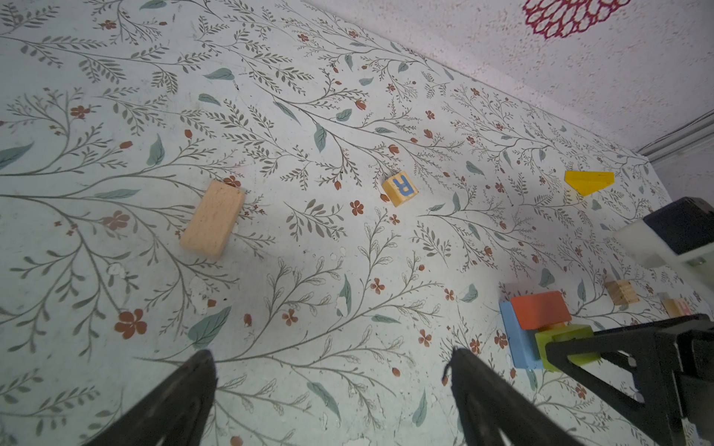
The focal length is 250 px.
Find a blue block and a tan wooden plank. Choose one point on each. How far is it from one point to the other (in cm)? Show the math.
Blue block: at (518, 348), depth ≈ 25.4 cm
Tan wooden plank: at (212, 218), depth ≈ 20.5 cm
Gap across the image ≈ 31.1 cm
Depth gap = 25.4 − 20.5 = 4.9 cm
Total distance = √(gap across the image² + depth gap²) = √(31.1² + 4.9²) = 31.5 cm
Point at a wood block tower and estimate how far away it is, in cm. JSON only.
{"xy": [541, 312], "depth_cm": 25.4}
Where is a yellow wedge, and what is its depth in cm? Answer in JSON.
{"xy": [588, 182], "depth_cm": 41.1}
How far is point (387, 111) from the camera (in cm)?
35.3
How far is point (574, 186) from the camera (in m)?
0.425
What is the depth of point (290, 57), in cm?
33.4
